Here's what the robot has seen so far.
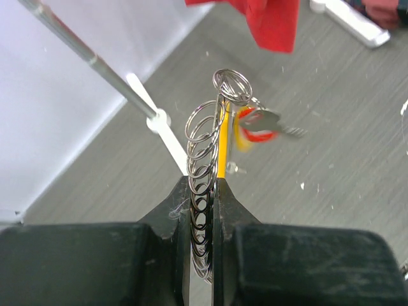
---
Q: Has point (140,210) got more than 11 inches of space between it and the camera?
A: Yes.
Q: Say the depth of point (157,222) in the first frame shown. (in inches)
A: Around 3.2 inches.
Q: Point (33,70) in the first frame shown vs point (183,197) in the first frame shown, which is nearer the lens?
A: Point (183,197) in the first frame shown.
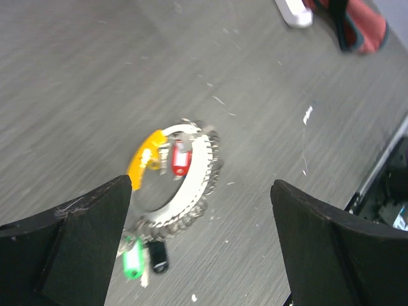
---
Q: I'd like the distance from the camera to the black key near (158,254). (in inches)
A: Around 11.6 inches.
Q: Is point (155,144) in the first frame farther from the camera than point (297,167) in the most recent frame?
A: Yes.
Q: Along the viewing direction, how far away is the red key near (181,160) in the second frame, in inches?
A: Around 12.3 inches.
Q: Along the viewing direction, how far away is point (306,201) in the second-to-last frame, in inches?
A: Around 18.4 inches.
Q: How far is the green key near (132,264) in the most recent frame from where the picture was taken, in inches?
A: Around 11.2 inches.
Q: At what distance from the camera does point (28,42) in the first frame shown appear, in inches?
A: Around 19.9 inches.
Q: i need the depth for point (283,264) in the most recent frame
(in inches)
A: Around 13.9 inches.
